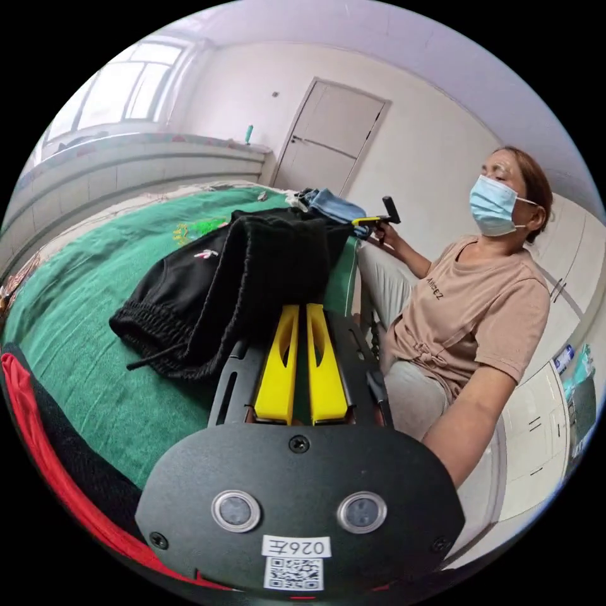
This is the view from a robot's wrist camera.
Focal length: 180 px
How much further from the lens than the surface at x=360, y=248 is the surface at x=336, y=172?
1. 3.27 m
2. 1.45 m
3. 2.18 m
-> 2. 1.45 m
Tell me the distance from the camera to the surface at x=283, y=185.
1. 2.49 m
2. 1.54 m
-> 1. 2.49 m
Report the point-to-point distance between the surface at x=326, y=164 and the surface at x=242, y=164.
1. 0.41 m
2. 1.24 m
3. 0.71 m
-> 2. 1.24 m
Quick one: the surface at x=225, y=210 nearer the lens than the surface at x=326, y=164?
1. No
2. Yes
-> 2. Yes
ok so the surface at x=433, y=305 and the surface at x=242, y=164, which one is further away from the camera in this shot
1. the surface at x=242, y=164
2. the surface at x=433, y=305
-> 1. the surface at x=242, y=164
how far the surface at x=225, y=210 from the surface at x=360, y=248
1. 1.88 m
2. 0.62 m
3. 1.08 m
4. 3.28 m
-> 2. 0.62 m
how far between the surface at x=336, y=172 and the surface at x=283, y=185
1. 0.43 m
2. 0.89 m
3. 0.20 m
-> 2. 0.89 m
